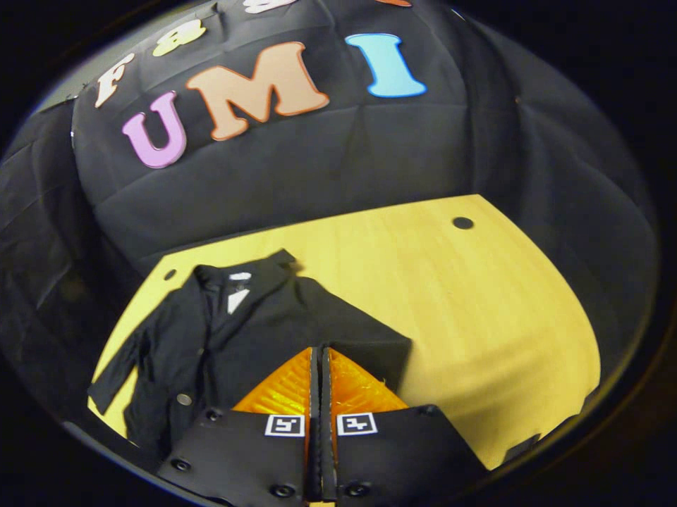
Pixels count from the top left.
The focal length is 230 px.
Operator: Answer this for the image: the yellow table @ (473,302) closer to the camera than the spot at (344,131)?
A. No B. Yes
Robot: B
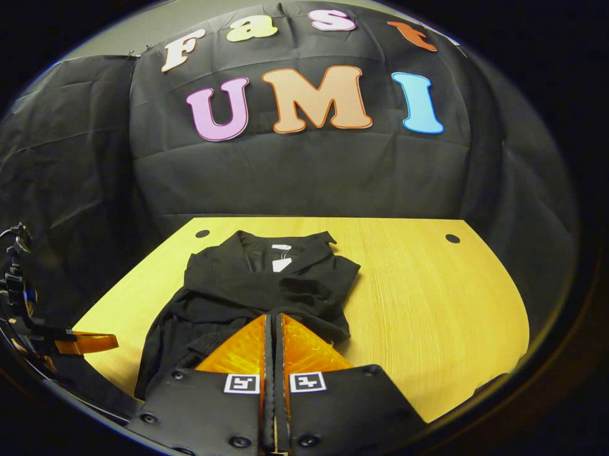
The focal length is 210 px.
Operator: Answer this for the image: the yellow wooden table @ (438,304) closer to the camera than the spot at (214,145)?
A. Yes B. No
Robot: A
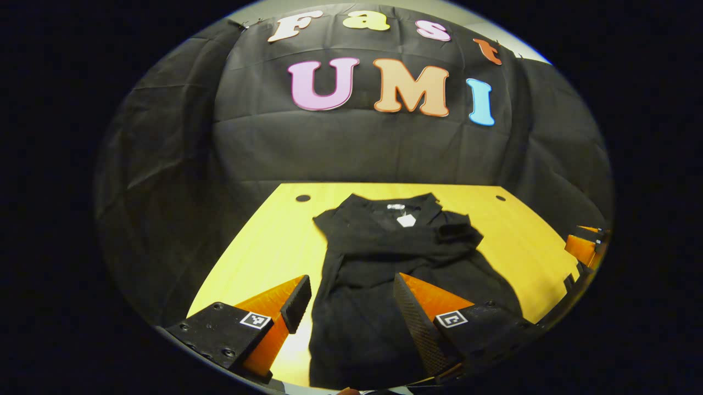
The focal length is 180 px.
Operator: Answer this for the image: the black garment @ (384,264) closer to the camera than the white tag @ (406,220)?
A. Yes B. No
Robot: A
